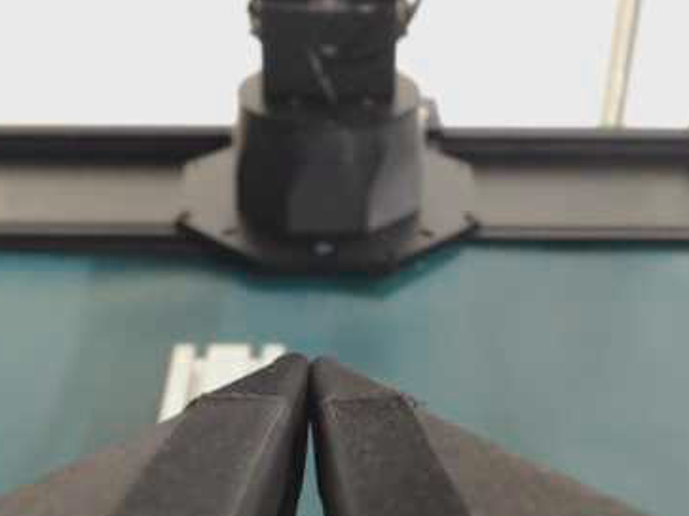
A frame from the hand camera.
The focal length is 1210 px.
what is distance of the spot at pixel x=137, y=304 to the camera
About 75.6 cm
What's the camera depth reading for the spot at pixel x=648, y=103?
About 145.8 cm
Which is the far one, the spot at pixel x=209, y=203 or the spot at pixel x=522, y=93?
The spot at pixel x=522, y=93
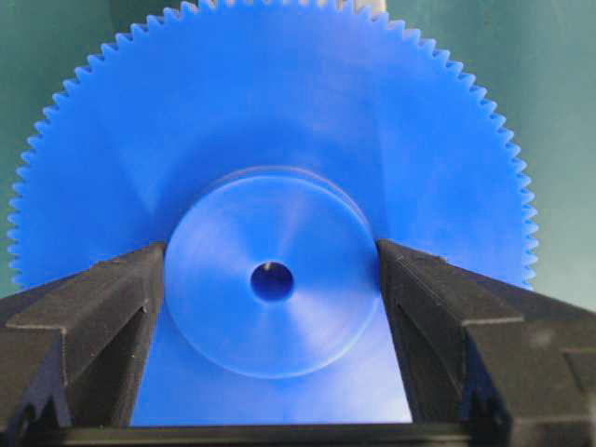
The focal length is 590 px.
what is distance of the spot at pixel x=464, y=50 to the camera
About 23.6 cm
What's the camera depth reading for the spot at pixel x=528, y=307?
About 10.2 cm
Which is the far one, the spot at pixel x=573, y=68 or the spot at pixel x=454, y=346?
The spot at pixel x=573, y=68
